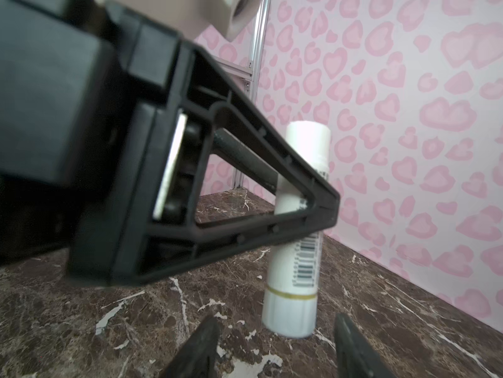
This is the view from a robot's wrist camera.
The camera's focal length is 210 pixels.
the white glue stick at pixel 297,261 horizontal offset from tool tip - 1.1 cm right
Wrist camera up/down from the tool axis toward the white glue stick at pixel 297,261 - up
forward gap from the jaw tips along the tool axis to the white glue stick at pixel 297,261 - 0.7 cm
